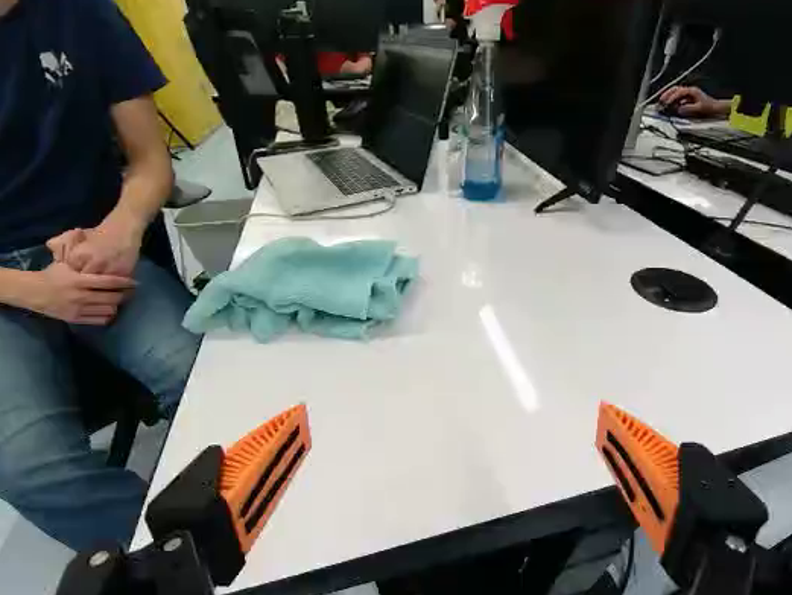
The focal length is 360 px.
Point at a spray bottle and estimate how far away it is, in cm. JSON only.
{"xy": [479, 98], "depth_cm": 53.0}
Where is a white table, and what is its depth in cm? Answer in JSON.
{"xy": [555, 394], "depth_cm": 28.9}
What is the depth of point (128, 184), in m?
0.706
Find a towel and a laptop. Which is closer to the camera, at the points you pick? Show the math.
Towel: at (304, 288), depth: about 33.3 cm
Laptop: at (348, 162), depth: about 72.0 cm
Comparison: 33.3 < 72.0
Closer to the camera: towel
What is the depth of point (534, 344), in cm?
33.5
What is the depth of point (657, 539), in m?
0.125
